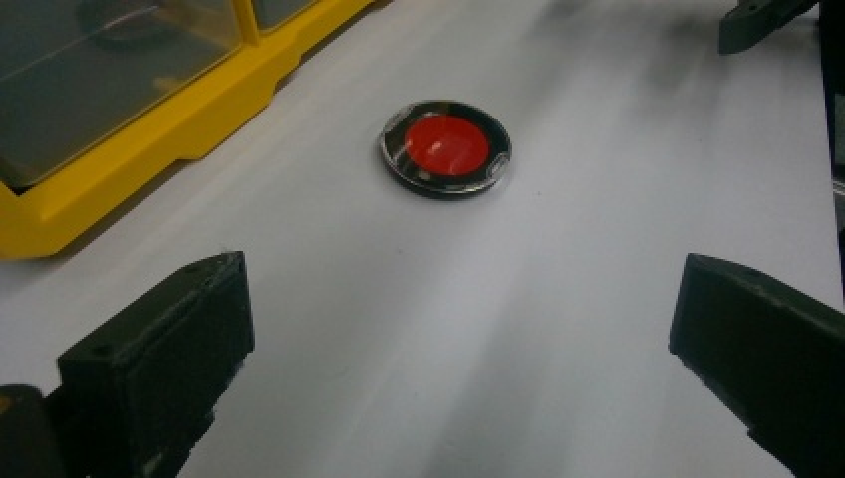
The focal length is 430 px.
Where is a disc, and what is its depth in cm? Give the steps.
Pixel: (445, 148)
Endpoints: (381, 150), (511, 150)
Size in pixels = 511 - 381 = 130 px
Actual size ≈ 6.1 cm
Depth = focal length × actual size / size in pixels = 430 × 6.1 / 130 = 20.2 cm
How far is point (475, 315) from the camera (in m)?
0.16
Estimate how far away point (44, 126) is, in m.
0.15
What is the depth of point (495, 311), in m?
0.16
